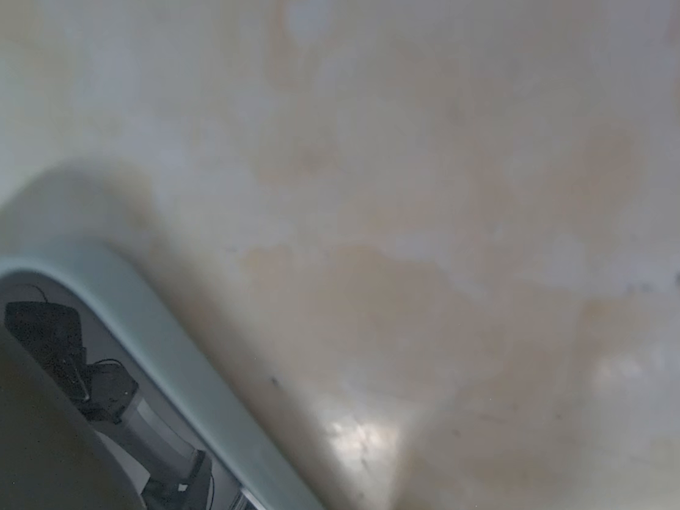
**Question:** depth of the point at x=481, y=469
[centimeters] Leave out the unit.
**Answer:** 7.5

**Question:** What distance separates the point at x=162, y=13 from the camera, in centimeters? Leave out the unit.
**Answer:** 6.7

**Question:** Say the depth of the point at x=475, y=275. [centimeters] Leave out the unit.
**Answer:** 6.4

**Question:** I'm wondering how far the point at x=162, y=13 is from the point at x=363, y=433. [centimeters] Leave out the unit.
**Answer:** 7.2

